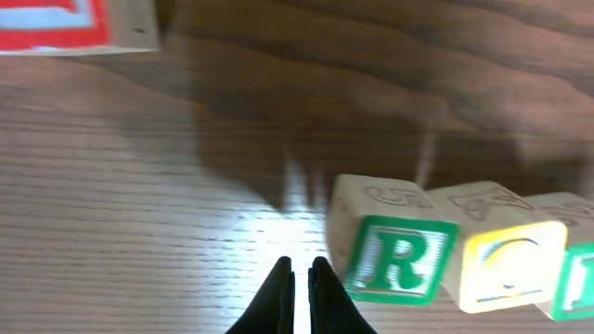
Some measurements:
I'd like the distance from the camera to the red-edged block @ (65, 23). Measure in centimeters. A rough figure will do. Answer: 6 cm.
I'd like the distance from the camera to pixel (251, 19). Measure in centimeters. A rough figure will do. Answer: 9 cm.
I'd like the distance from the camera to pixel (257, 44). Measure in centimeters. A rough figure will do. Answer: 9 cm.
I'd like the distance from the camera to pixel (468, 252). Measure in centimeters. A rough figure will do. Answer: 9 cm.
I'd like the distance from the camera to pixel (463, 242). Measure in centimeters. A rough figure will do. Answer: 9 cm.
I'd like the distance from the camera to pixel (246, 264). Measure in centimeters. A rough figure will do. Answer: 12 cm.
